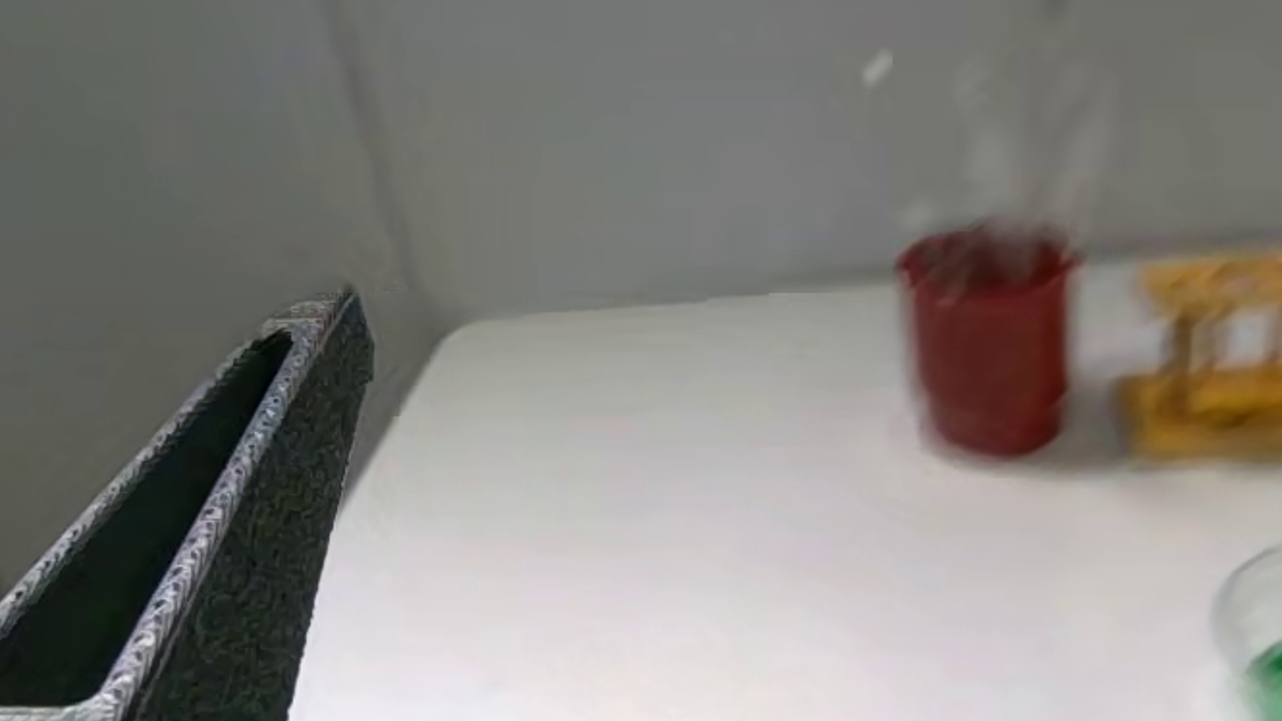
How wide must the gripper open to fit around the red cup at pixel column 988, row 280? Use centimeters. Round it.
7 centimeters.
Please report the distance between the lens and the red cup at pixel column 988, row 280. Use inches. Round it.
24 inches.
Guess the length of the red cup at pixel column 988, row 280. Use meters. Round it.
0.11 meters.
